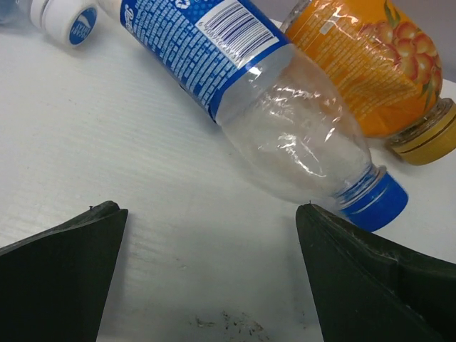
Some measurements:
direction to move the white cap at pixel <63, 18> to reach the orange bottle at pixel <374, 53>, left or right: right
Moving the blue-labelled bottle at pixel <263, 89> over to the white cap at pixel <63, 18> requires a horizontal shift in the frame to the left.
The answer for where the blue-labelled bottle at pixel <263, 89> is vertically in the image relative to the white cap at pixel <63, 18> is down.
